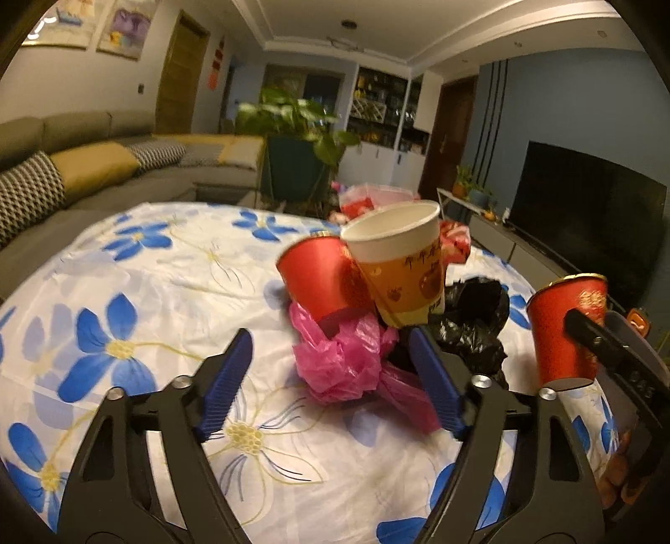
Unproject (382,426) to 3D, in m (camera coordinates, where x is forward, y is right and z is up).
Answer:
(0.139, 0.032, -0.102)

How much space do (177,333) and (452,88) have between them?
15.596 feet

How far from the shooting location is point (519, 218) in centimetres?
180.9

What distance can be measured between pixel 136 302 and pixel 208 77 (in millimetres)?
4030

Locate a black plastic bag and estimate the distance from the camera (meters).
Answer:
(473, 322), 0.162 meters

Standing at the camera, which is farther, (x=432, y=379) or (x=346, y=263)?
(x=346, y=263)

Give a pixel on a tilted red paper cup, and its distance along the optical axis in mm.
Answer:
(323, 280), 187 mm

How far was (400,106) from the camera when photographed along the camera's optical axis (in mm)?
4147

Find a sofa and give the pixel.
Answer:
(84, 176)

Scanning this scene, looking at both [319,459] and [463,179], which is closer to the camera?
[319,459]

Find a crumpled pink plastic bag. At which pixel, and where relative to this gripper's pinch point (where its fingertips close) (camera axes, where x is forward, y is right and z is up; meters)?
(339, 360), offset (0.004, 0.004, -0.017)

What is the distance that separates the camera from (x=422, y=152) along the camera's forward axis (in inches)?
163.73

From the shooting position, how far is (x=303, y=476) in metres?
0.102

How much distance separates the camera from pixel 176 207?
0.362 m

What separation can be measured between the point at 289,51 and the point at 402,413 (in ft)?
17.630

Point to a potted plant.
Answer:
(297,138)

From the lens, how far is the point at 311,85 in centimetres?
397.8

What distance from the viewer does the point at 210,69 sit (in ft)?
8.335

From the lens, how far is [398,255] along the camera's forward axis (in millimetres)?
152

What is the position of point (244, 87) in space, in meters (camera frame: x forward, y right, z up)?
(3.822, -1.698, 3.474)

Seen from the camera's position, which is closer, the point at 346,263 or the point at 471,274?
the point at 346,263

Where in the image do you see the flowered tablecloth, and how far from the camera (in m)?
(138, 293), 0.166 m
